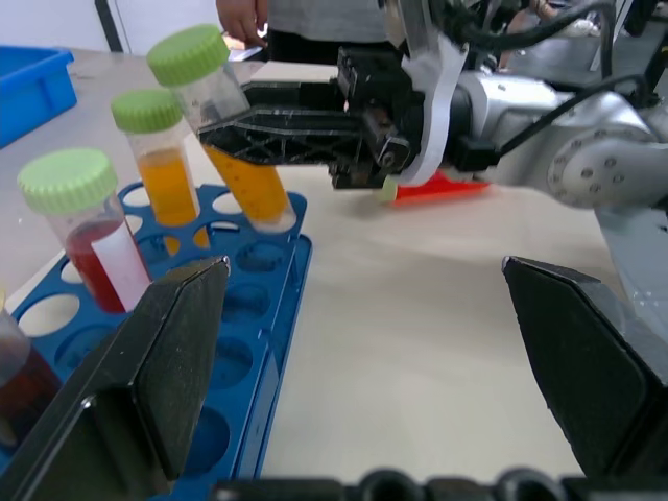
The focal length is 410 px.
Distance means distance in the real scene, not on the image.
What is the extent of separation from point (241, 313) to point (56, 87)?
18.53 inches

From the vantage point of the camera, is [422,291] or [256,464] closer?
[256,464]

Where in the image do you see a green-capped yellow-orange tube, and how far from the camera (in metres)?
[167, 171], 0.241 metres

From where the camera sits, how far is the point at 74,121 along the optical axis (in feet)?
1.68

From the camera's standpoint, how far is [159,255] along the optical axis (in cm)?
25.7

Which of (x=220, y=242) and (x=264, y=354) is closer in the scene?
(x=264, y=354)

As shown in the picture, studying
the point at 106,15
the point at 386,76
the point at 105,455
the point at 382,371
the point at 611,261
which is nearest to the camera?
the point at 105,455

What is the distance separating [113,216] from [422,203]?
246 mm

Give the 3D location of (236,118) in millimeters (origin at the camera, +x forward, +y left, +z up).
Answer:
(185, 44, 60)

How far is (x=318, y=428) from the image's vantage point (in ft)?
0.68

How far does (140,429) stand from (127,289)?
0.541ft

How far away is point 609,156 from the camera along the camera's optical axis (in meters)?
0.22

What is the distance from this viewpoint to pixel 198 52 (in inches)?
6.78

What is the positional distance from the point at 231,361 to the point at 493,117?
0.585 ft

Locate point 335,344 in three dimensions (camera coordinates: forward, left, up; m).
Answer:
(0.247, -0.001, -0.055)

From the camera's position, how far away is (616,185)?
9.01 inches

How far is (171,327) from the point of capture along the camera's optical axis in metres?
0.07

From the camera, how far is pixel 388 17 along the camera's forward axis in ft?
0.66
